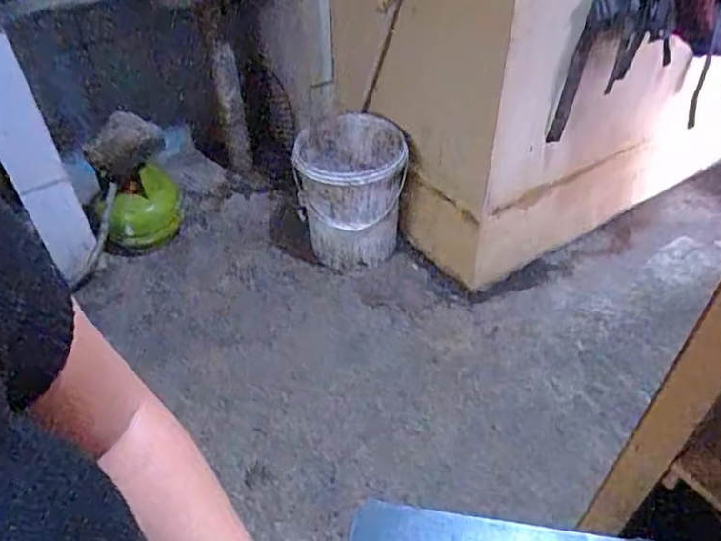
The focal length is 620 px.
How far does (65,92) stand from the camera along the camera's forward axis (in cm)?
149.8

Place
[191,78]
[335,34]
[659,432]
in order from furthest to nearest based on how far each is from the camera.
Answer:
[191,78], [335,34], [659,432]

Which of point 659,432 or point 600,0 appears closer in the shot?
point 659,432

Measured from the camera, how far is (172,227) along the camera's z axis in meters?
1.75

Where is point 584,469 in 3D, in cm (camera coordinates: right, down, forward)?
(48.8, 43.4, 137.1)

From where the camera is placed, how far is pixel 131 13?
1.41 meters

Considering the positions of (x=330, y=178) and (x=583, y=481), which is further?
(x=330, y=178)

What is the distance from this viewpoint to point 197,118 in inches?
77.41

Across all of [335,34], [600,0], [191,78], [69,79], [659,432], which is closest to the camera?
[659,432]

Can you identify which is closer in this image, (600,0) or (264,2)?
(600,0)

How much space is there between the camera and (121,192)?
65.97 inches

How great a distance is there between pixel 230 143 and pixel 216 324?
1.951ft

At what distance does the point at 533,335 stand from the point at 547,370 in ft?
0.35

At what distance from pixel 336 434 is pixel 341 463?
7.3cm

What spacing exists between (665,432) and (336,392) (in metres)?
0.94

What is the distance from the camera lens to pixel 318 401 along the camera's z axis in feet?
4.92

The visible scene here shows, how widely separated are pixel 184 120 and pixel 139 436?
69.16 inches

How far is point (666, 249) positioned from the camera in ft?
6.08

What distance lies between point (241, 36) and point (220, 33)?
0.12 m

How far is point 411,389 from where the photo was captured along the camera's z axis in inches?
60.76

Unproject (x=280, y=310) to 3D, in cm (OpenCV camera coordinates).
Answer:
(-22.3, 11.2, 172.6)

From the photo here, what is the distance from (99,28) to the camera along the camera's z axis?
1.44 m

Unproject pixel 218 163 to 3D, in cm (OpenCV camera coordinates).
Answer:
(-45.3, -34.2, 198.0)
